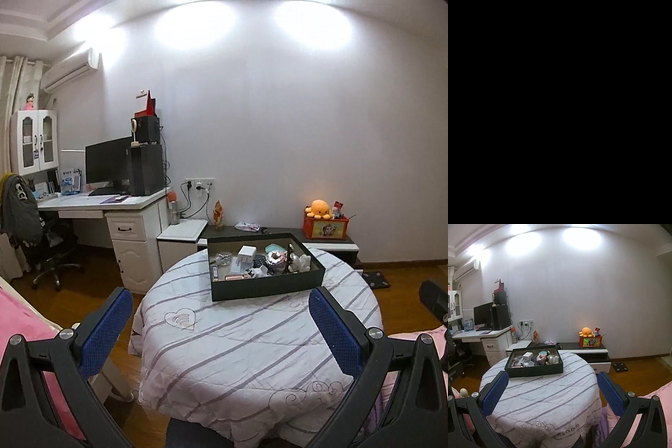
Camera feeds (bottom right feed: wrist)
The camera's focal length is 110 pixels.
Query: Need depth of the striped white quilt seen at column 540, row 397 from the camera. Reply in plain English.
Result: The distance between the lens and the striped white quilt seen at column 540, row 397 is 0.335 metres.
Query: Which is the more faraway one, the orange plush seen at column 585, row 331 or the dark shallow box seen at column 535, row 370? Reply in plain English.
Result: Between the orange plush seen at column 585, row 331 and the dark shallow box seen at column 535, row 370, the greater distance from the camera belongs to the orange plush.
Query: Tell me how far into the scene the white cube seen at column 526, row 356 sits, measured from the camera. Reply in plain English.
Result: The z-distance from the camera to the white cube seen at column 526, row 356 is 0.539 metres.
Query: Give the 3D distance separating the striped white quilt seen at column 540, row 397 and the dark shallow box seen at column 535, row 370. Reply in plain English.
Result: The estimated distance from the dark shallow box seen at column 535, row 370 to the striped white quilt seen at column 540, row 397 is 0.145 metres.
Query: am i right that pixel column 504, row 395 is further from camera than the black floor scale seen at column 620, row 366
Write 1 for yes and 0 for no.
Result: 0
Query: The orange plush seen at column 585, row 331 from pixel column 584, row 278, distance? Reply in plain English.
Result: A straight line from the orange plush seen at column 585, row 331 to pixel column 584, row 278 would be 0.833 metres long.
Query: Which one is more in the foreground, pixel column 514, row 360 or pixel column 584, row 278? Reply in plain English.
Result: Measured from the camera, the closer of pixel column 514, row 360 and pixel column 584, row 278 is pixel column 514, row 360.
